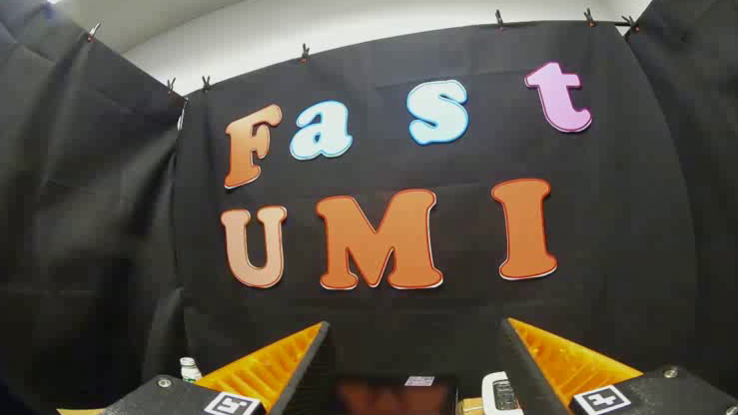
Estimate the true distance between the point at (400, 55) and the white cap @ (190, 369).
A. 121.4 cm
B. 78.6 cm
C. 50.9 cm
A

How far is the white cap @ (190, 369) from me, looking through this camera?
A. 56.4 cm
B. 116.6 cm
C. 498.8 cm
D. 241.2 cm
A

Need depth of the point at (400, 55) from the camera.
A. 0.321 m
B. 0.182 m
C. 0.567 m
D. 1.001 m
D

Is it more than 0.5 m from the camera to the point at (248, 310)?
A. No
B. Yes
B

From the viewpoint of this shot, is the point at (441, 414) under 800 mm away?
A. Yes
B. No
A

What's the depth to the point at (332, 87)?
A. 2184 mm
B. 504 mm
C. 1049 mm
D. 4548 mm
C

